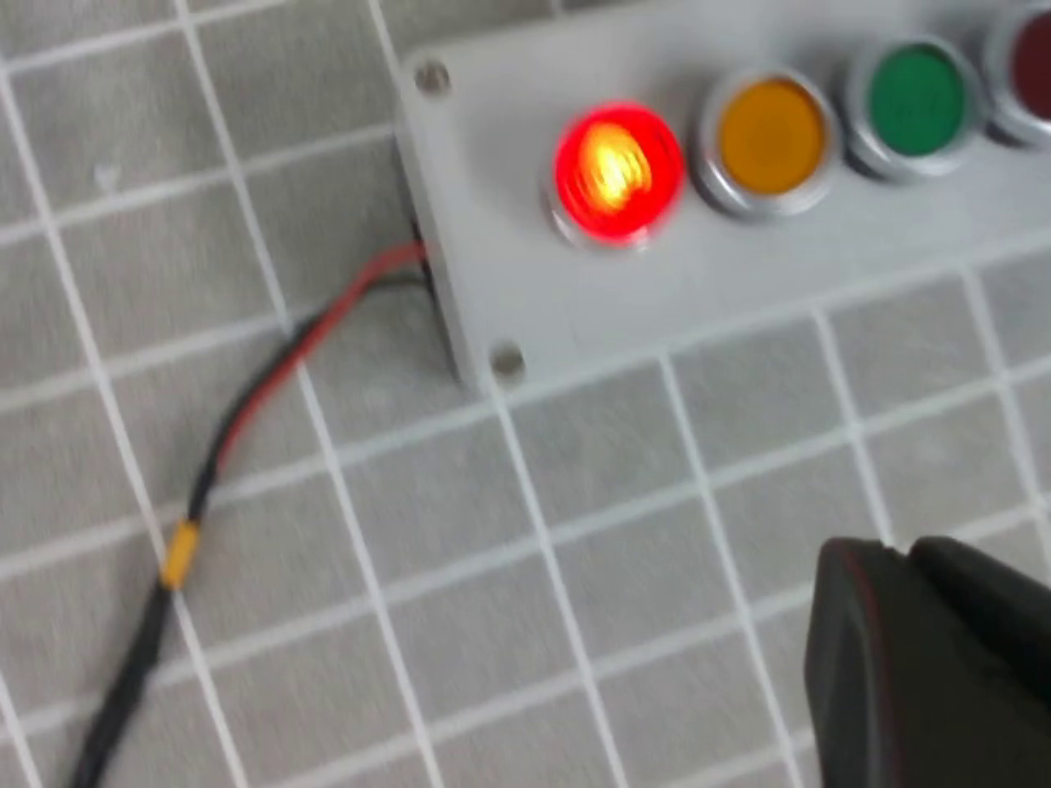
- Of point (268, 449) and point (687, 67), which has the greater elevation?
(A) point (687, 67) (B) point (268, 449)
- A
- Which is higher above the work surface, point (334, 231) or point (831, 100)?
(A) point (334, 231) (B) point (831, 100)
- B
